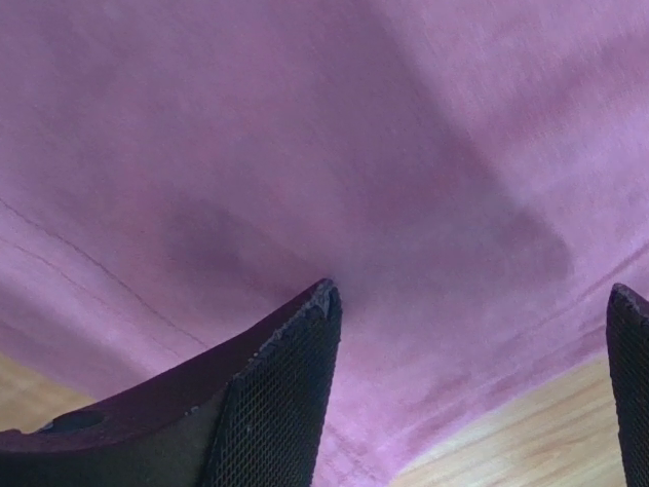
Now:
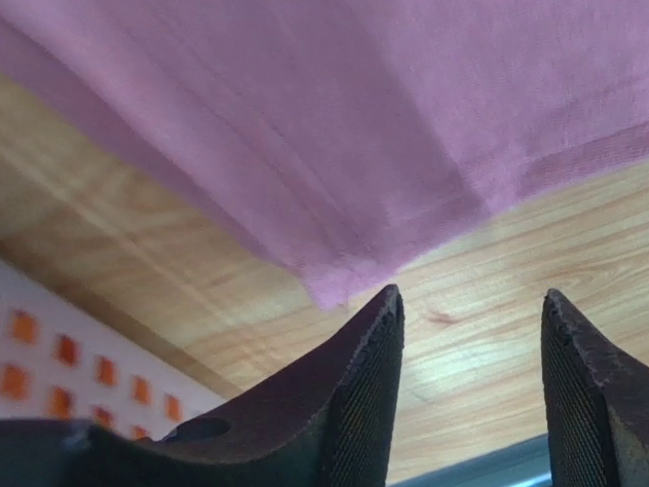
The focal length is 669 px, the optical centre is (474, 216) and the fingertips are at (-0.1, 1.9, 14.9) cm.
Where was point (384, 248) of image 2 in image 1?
[380, 465]
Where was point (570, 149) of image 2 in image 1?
[522, 369]
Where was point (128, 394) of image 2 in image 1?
out of view
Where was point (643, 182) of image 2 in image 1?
[597, 376]
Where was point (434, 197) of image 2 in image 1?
[417, 416]
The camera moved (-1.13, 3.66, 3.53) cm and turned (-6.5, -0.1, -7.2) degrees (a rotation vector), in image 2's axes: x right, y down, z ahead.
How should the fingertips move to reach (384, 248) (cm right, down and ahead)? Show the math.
Match in image 1: (380, 465)
Lens distortion: small
Corrected for the turn = (380, 465) rotated by (6.5, 0.1, 7.2) degrees = (360, 369)
Shift in y = 369 − 248 = 121 px
Pixels from centre = 369 − 216 = 153 px
Depth = (focal length × move down − pixels from centre × move ahead) ÷ shift = (669 × 3.66 − 153 × 3.53) ÷ 121 = (2448.54 − 540.09) ÷ 121 = 1908.45 ÷ 121 = 15.8 cm
Right of the camera = (x − centre x) × depth ÷ focal length = (384 − 474) × 15.8 ÷ 669 = -2.1 cm
Down from the camera = (y − centre y) × depth ÷ focal length = (248 − 216) × 15.8 ÷ 669 = 0.8 cm
From the fingertips = (right, down, depth) − fingertips = (-2.1, 0.8, 15.8) − (-0.1, 1.9, 14.9) = (-2.0, -1.1, 0.9) cm
Is that point where the fingertips would close? maybe
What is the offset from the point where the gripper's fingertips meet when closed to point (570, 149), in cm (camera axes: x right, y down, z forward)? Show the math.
Match in image 1: (522, 369)
Lens distortion: small
Corrected for the turn = (522, 369) rotated by (6.5, 0.1, 7.2) degrees = (508, 296)
Shift in y = 296 − 149 = 147 px
Pixels from centre = 296 − 216 = 80 px
Depth = (focal length × move down − pixels from centre × move ahead) ÷ shift = (669 × 3.66 − 80 × 3.53) ÷ 147 = (2448.54 − 282.4) ÷ 147 = 2166.14 ÷ 147 = 14.7 cm
Right of the camera = (x − centre x) × depth ÷ focal length = (570 − 474) × 14.7 ÷ 669 = 2.1 cm
Down from the camera = (y − centre y) × depth ÷ focal length = (149 − 216) × 14.7 ÷ 669 = -1.5 cm
From the fingertips = (right, down, depth) − fingertips = (2.1, -1.5, 14.7) − (-0.1, 1.9, 14.9) = (2.2, -3.4, -0.2) cm
Is that point where the fingertips would close? no
